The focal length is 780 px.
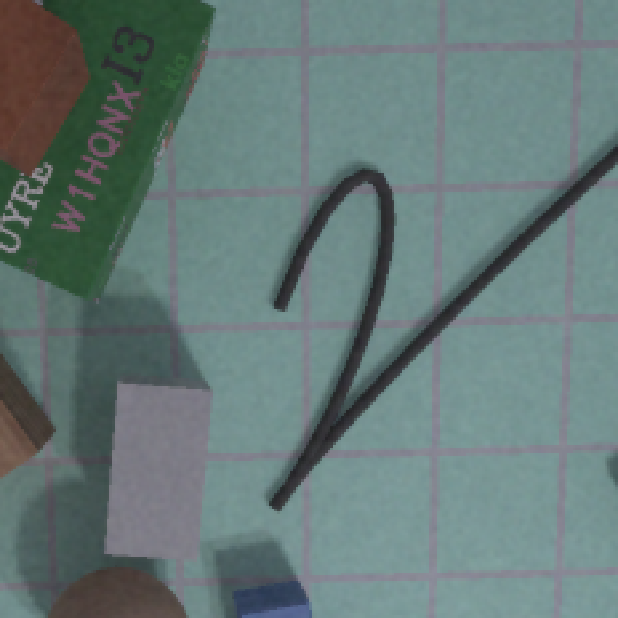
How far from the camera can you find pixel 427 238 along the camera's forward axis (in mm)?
353

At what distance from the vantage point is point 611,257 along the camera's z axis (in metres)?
0.37

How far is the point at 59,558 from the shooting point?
1.053ft

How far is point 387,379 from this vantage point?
34.4 cm

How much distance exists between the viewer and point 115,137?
0.27 m

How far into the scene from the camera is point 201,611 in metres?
0.33

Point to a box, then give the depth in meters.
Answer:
(89,145), 0.265 meters

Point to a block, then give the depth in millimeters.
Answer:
(158,467), 287 millimeters
